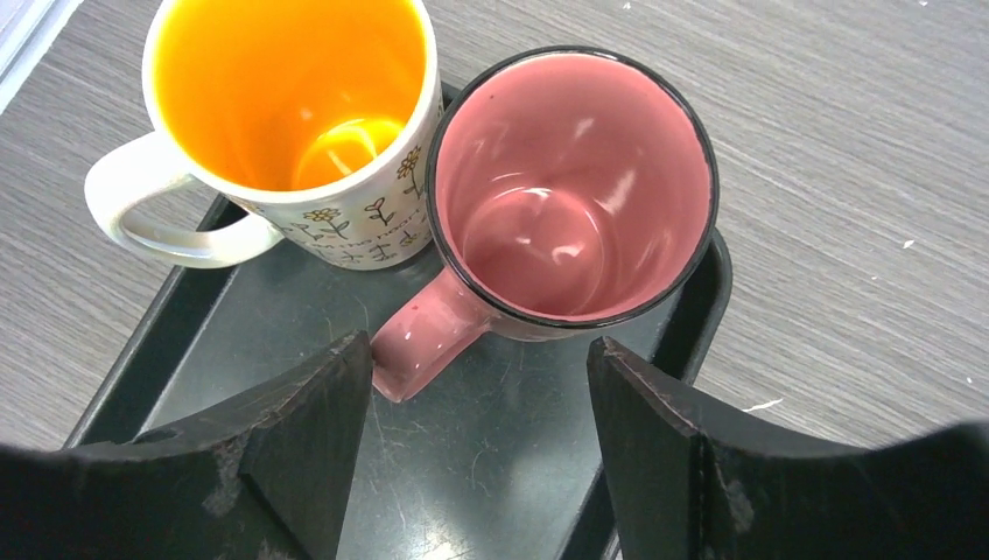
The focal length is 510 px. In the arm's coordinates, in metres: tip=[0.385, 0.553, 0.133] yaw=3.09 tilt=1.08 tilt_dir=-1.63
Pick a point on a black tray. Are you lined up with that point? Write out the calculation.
Black tray: pixel (478, 483)
Going straight down, the gripper lands at: (478, 350)
Error right in the picture ~ 0.000 m
Error up in the picture ~ -0.057 m
Picture right, in the arm's axes = (cos(yaw), sin(yaw)) = (cos(3.09), sin(3.09)) = (-0.999, 0.052)
Picture up, in the arm's axes = (-sin(yaw), cos(yaw)) = (-0.052, -0.999)
Move = error right * picture right + error up * picture up = 0.000 * (-0.999, 0.052) + (-0.057) * (-0.052, -0.999) = (0.003, 0.057) m
Target = tip + move = (0.385, 0.553) + (0.003, 0.057) = (0.388, 0.610) m
Distance to move = sqrt(0.003**2 + 0.057**2) = 0.057 m
Lined up (within 0.02 m)? 0.057 >= 0.02, so no
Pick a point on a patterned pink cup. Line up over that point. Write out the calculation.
Patterned pink cup: pixel (572, 172)
Going straight down, the gripper lands at: (478, 350)
Error right in the picture ~ 0.039 m
Error up in the picture ~ 0.076 m
Picture right, in the arm's axes = (cos(yaw), sin(yaw)) = (cos(3.09), sin(3.09)) = (-0.999, 0.052)
Picture up, in the arm's axes = (-sin(yaw), cos(yaw)) = (-0.052, -0.999)
Move = error right * picture right + error up * picture up = 0.039 * (-0.999, 0.052) + 0.076 * (-0.052, -0.999) = (-0.043, -0.074) m
Target = tip + move = (0.385, 0.553) + (-0.043, -0.074) = (0.342, 0.479) m
Distance to move = sqrt((-0.043)**2 + (-0.074)**2) = 0.086 m
Already lined up (within 0.02 m)? 0.086 >= 0.02, so no
